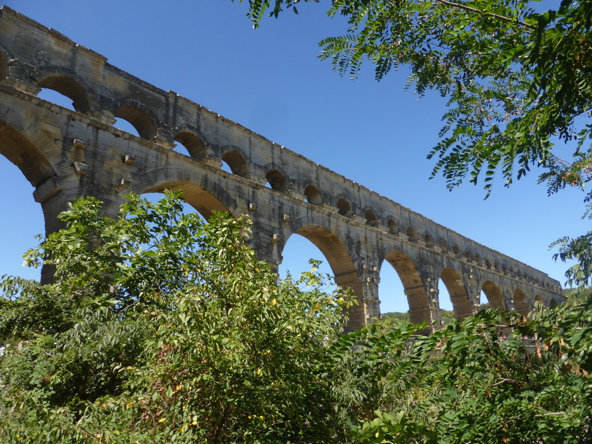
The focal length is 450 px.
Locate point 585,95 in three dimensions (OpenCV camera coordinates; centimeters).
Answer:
(178, -78, 279)

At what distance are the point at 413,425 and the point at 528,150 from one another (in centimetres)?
195

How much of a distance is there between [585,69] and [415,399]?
502 cm

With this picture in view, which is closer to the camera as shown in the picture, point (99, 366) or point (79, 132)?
point (99, 366)

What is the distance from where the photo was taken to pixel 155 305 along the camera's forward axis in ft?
16.3

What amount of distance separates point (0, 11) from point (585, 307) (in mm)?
10487

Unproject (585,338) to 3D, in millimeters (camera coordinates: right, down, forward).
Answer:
(1476, 593, 2311)

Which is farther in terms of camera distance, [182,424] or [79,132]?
[79,132]

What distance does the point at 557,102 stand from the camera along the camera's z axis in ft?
8.64

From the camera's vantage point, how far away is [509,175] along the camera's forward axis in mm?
3207

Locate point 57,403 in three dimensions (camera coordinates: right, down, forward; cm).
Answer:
(-271, 206, 516)

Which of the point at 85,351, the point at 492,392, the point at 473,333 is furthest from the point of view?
the point at 85,351

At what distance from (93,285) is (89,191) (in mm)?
3405

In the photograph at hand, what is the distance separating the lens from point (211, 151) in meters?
12.0

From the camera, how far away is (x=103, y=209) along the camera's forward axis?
9.14 meters

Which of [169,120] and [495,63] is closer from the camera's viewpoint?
[495,63]

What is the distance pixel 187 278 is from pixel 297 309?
173 cm

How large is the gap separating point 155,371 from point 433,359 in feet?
7.36

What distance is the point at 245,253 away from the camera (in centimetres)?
461

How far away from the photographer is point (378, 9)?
3773 mm

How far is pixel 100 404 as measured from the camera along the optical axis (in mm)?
4023

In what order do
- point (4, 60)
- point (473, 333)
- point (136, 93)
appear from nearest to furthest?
point (473, 333), point (4, 60), point (136, 93)

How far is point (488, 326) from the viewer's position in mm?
2590
